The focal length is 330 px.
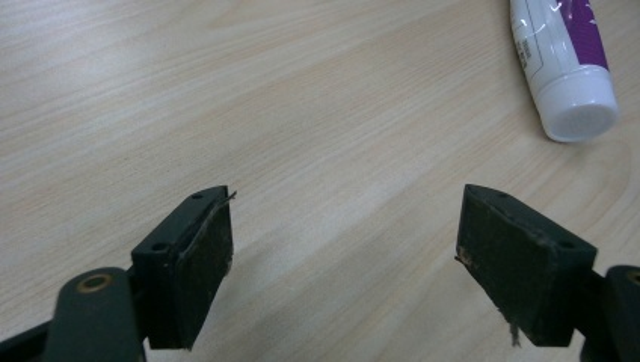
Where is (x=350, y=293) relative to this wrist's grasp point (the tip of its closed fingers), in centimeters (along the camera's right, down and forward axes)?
(0.1, 3.3, 0.4)

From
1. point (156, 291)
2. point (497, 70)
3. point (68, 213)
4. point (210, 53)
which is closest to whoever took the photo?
point (156, 291)

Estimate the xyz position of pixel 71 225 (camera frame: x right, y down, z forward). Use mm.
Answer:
(-90, 16, 118)

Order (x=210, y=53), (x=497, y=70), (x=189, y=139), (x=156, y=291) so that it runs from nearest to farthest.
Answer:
(x=156, y=291)
(x=189, y=139)
(x=210, y=53)
(x=497, y=70)

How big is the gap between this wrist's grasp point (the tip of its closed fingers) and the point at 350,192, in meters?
0.03

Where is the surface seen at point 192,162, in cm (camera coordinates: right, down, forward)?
(-5.3, -0.8, 13.6)

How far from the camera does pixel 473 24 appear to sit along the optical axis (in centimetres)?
20.7

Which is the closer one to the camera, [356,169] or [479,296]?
[479,296]

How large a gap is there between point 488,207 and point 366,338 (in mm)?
61

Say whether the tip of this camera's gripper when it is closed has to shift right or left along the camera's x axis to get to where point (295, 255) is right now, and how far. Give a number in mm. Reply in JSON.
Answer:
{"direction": "left", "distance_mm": 19}

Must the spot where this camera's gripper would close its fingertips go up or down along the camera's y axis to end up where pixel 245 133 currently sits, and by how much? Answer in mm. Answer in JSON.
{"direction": "up", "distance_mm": 29}

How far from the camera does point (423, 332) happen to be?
0.11 m

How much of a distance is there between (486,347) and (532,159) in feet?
0.31

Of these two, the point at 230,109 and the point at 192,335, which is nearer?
the point at 192,335

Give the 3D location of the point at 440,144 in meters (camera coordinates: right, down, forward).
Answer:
(0.057, -0.018, 0.156)

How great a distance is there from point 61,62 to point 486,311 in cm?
21.4

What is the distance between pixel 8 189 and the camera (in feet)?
0.40

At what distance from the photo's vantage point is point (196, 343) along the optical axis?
0.10 m

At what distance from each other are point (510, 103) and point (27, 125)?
229mm

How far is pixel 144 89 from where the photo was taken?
15.1 centimetres

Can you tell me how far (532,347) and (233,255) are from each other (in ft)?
0.36

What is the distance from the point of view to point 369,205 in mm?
136

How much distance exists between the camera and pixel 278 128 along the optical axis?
149mm

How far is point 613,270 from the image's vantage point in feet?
0.20

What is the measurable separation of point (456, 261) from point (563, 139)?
3.61 inches

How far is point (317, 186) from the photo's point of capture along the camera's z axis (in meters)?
0.14

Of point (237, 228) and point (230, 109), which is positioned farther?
point (230, 109)
